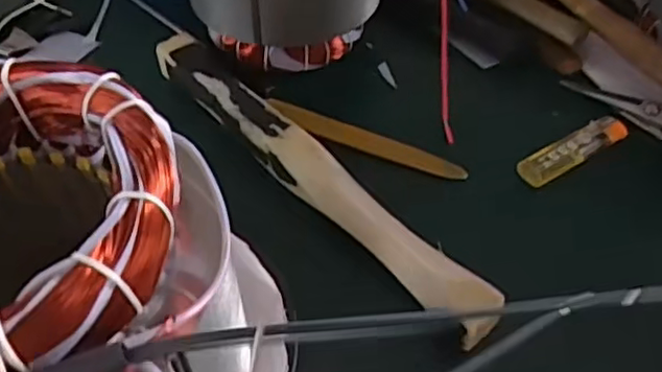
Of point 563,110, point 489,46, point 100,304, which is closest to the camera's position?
point 100,304

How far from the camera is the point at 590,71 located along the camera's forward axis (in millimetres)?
545

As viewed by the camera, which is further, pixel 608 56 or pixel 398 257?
pixel 608 56

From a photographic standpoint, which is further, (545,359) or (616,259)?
(616,259)

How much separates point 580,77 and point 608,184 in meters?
0.14

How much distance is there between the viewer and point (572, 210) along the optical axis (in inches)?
26.00

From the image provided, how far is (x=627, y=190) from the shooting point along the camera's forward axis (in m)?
0.62

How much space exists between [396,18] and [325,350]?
1.040 ft

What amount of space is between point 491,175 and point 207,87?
23.4 cm

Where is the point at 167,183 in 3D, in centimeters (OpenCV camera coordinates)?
(-5.4, -0.1, 22.1)

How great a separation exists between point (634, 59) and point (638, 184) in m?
0.14

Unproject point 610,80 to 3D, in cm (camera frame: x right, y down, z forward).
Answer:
(22.2, -8.4, 53.2)

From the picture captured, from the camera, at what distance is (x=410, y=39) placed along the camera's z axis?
57.9 cm

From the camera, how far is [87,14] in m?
0.60

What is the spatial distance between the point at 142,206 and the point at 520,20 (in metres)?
0.44

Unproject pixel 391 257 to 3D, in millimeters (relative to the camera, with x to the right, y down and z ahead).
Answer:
(36, 43, 400)

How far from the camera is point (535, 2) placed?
0.55 meters

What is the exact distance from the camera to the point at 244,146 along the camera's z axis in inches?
18.74

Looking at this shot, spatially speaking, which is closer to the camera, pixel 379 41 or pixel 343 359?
pixel 343 359

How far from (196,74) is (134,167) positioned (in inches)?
11.44

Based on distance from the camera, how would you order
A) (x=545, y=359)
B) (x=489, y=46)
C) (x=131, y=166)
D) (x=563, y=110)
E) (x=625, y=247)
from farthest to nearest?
(x=625, y=247) → (x=489, y=46) → (x=563, y=110) → (x=545, y=359) → (x=131, y=166)

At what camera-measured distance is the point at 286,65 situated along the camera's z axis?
541mm

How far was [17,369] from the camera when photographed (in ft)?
0.61
